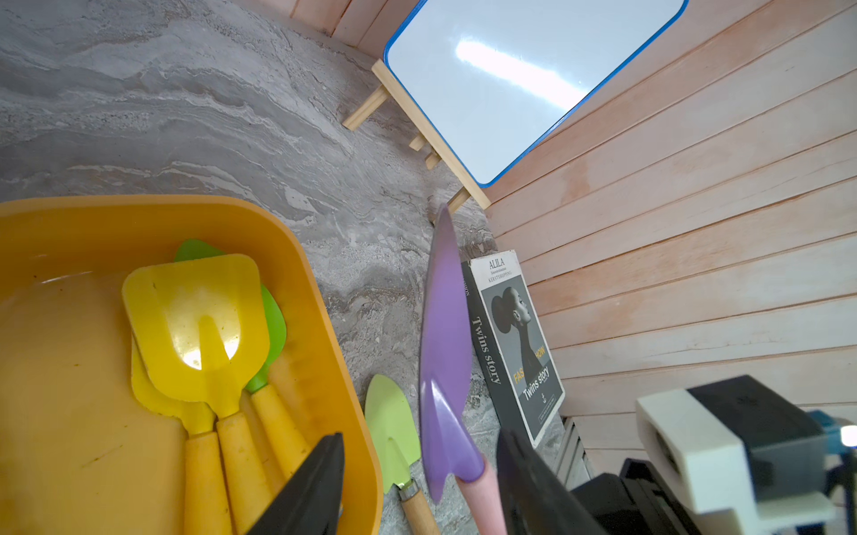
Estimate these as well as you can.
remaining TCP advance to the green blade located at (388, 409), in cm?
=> 15.4 cm
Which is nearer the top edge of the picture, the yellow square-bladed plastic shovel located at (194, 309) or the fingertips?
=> the yellow square-bladed plastic shovel located at (194, 309)
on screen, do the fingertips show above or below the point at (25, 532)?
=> above
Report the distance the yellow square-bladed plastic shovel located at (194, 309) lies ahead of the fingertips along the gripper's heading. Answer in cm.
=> 10.1 cm
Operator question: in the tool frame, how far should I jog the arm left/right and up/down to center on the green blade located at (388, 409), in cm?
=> left by 3.3 cm, down by 16.8 cm
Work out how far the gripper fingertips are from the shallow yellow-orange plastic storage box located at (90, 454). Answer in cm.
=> 19.8 cm
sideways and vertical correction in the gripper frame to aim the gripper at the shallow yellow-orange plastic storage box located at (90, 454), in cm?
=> left by 18.1 cm, down by 6.9 cm
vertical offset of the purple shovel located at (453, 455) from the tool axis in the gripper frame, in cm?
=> down by 2.7 cm
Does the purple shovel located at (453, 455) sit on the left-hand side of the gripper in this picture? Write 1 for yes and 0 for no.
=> 0
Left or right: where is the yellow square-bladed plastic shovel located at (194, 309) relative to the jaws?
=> left
